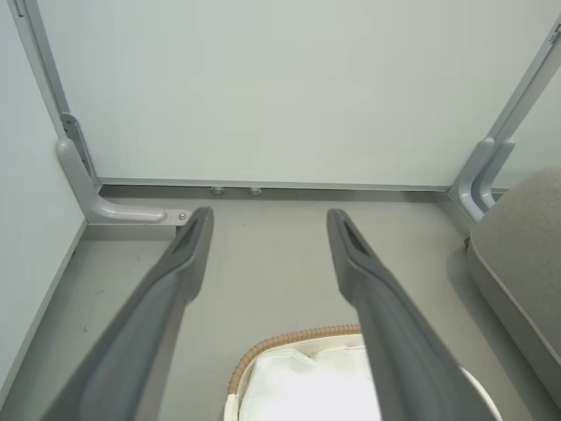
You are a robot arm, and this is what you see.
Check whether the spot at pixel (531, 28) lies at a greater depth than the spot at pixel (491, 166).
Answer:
nope
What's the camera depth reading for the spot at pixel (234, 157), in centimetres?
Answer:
65.0
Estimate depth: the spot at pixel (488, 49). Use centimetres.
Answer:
56.9
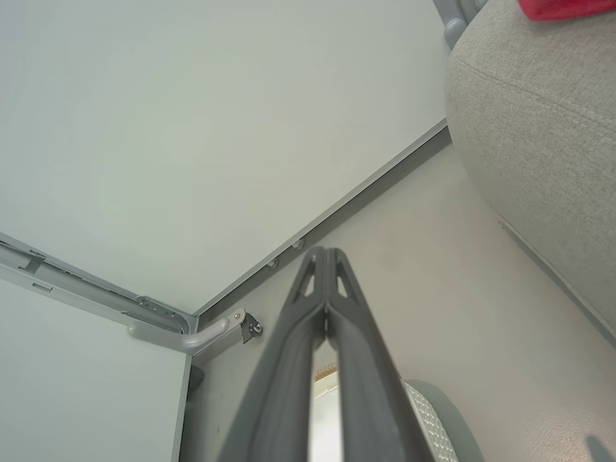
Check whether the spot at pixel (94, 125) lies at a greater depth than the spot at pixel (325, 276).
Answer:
yep
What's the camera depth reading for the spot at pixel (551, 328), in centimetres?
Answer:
40.7
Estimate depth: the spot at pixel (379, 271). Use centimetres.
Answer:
65.9
